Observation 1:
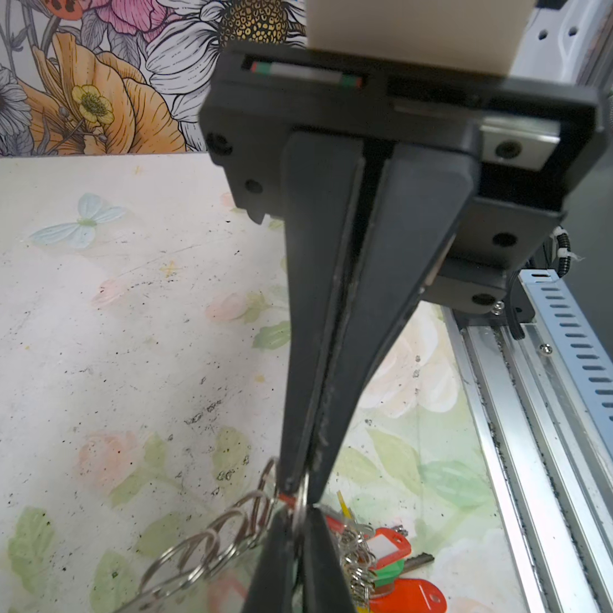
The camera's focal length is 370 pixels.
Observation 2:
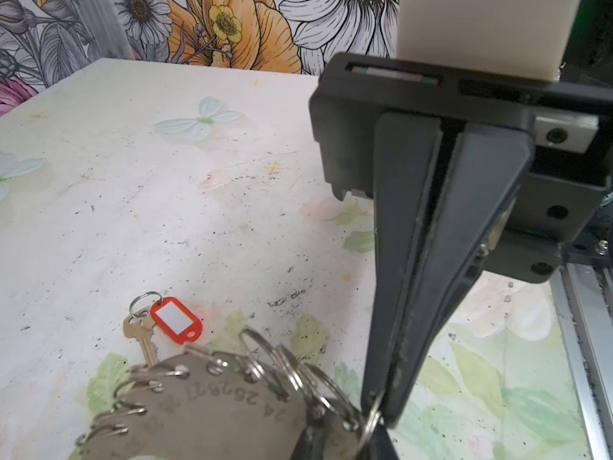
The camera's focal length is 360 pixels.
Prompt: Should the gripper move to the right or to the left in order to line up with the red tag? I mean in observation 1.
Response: right

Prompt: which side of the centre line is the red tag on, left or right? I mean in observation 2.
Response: left

